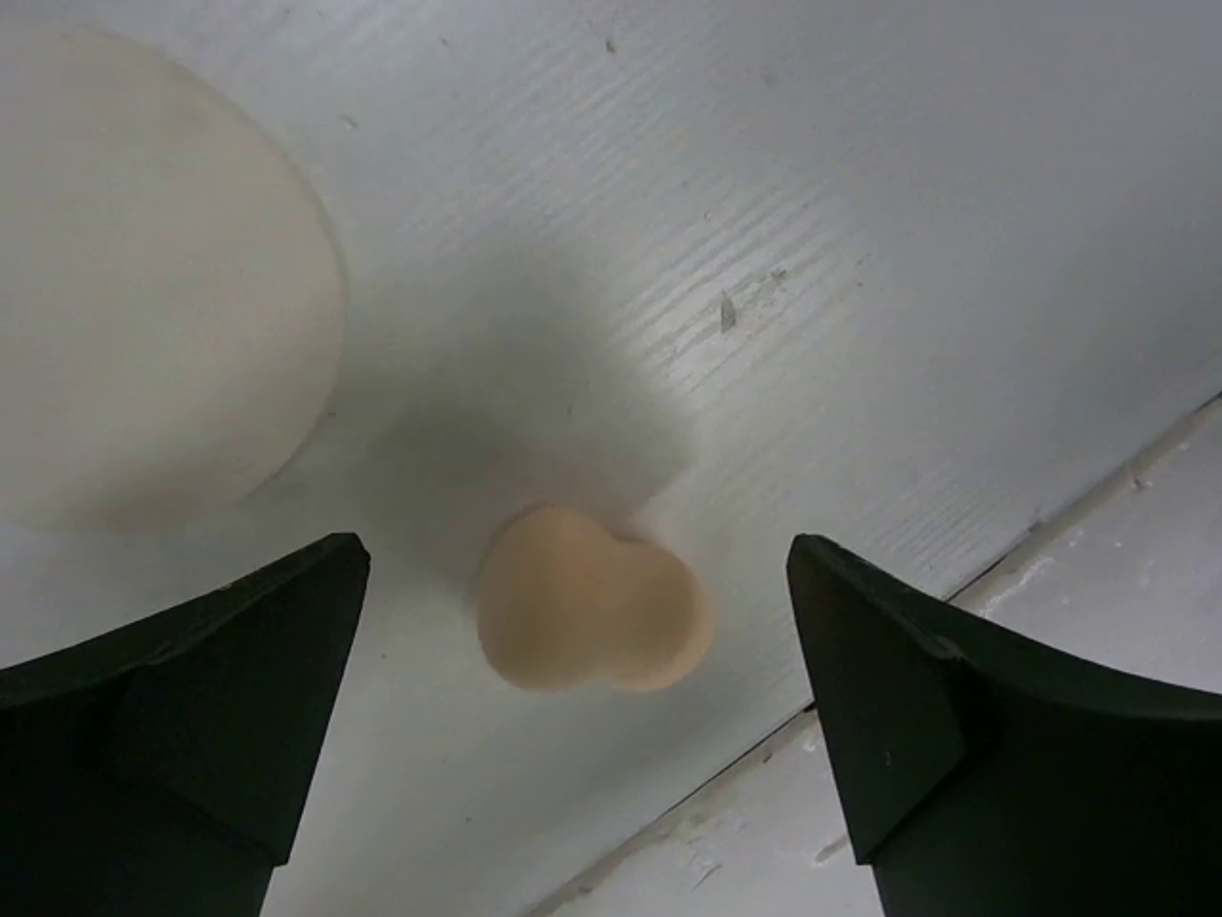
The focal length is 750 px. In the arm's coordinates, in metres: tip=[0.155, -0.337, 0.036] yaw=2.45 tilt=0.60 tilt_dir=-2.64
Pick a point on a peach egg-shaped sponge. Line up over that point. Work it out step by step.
Peach egg-shaped sponge: pixel (589, 604)
Spot straight below the gripper: (573, 522)
Offset right in the image ~ 0.001 m
Offset up in the image ~ -0.016 m
Image right, in the arm's axes = (cos(yaw), sin(yaw)) = (cos(2.45), sin(2.45)) = (-0.770, 0.638)
Image up, in the arm's axes = (-sin(yaw), cos(yaw)) = (-0.638, -0.770)
Move = offset right * image right + offset up * image up = 0.001 * (-0.770, 0.638) + (-0.016) * (-0.638, -0.770) = (0.009, 0.013) m
Target = tip + move = (0.155, -0.337) + (0.009, 0.013) = (0.164, -0.324) m
Distance to move = sqrt(0.009**2 + 0.013**2) = 0.016 m
Lined up before moving (within 0.02 m)? 0.016 < 0.02, so yes
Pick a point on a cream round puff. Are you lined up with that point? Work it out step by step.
Cream round puff: pixel (134, 285)
Spot straight below the gripper: (573, 522)
Offset right in the image ~ -0.080 m
Offset up in the image ~ 0.052 m
Image right, in the arm's axes = (cos(yaw), sin(yaw)) = (cos(2.45), sin(2.45)) = (-0.770, 0.638)
Image up, in the arm's axes = (-sin(yaw), cos(yaw)) = (-0.638, -0.770)
Move = offset right * image right + offset up * image up = -0.080 * (-0.770, 0.638) + 0.052 * (-0.638, -0.770) = (0.028, -0.091) m
Target = tip + move = (0.155, -0.337) + (0.028, -0.091) = (0.183, -0.428) m
Distance to move = sqrt(0.028**2 + (-0.091)**2) = 0.095 m
Lined up (within 0.02 m)? 0.095 >= 0.02, so no
